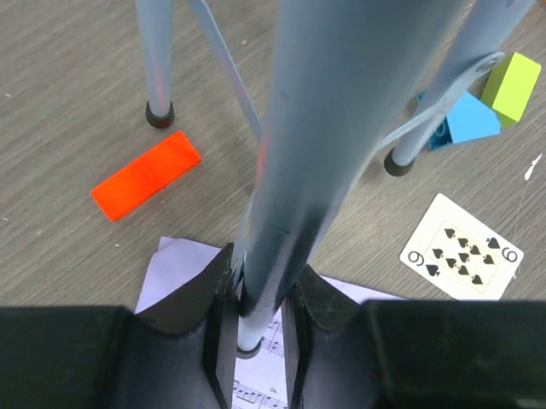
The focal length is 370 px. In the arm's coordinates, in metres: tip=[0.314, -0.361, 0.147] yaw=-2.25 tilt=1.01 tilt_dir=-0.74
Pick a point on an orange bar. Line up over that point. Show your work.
Orange bar: pixel (153, 170)
Going straight down, the gripper lands at: (257, 250)
Error right in the picture ≈ -0.064 m
Error up in the picture ≈ 0.057 m
Picture right, in the arm's axes = (cos(yaw), sin(yaw)) = (cos(-2.25), sin(-2.25)) = (-0.628, -0.778)
Picture up, in the arm's axes = (-sin(yaw), cos(yaw)) = (0.778, -0.628)
Move = error right · picture right + error up · picture up = -0.064 · (-0.628, -0.778) + 0.057 · (0.778, -0.628) = (0.085, 0.014) m
Goal = tip + move = (0.314, -0.361) + (0.085, 0.014) = (0.399, -0.347) m
Distance to move = √(0.085² + 0.014²) = 0.086 m
Lined up before the move (within 0.02 m)? 0.086 ≥ 0.02, so no
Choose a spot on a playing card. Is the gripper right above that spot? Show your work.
Playing card: pixel (457, 253)
Going straight down, the gripper lands at: (257, 250)
Error right in the picture ≈ 0.171 m
Error up in the picture ≈ 0.000 m
Picture right, in the arm's axes = (cos(yaw), sin(yaw)) = (cos(-2.25), sin(-2.25)) = (-0.628, -0.778)
Picture up, in the arm's axes = (-sin(yaw), cos(yaw)) = (0.778, -0.628)
Move = error right · picture right + error up · picture up = 0.171 · (-0.628, -0.778) + 0.000 · (0.778, -0.628) = (-0.107, -0.133) m
Goal = tip + move = (0.314, -0.361) + (-0.107, -0.133) = (0.207, -0.494) m
Distance to move = √((-0.107)² + (-0.133)²) = 0.171 m
Lined up (within 0.02 m)? 0.171 ≥ 0.02, so no
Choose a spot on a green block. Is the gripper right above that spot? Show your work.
Green block: pixel (514, 74)
Going straight down, the gripper lands at: (257, 250)
Error right in the picture ≈ 0.206 m
Error up in the picture ≈ 0.135 m
Picture right, in the arm's axes = (cos(yaw), sin(yaw)) = (cos(-2.25), sin(-2.25)) = (-0.628, -0.778)
Picture up, in the arm's axes = (-sin(yaw), cos(yaw)) = (0.778, -0.628)
Move = error right · picture right + error up · picture up = 0.206 · (-0.628, -0.778) + 0.135 · (0.778, -0.628) = (-0.024, -0.245) m
Goal = tip + move = (0.314, -0.361) + (-0.024, -0.245) = (0.290, -0.606) m
Distance to move = √((-0.024)² + (-0.245)²) = 0.246 m
Lined up (within 0.02 m)? 0.246 ≥ 0.02, so no
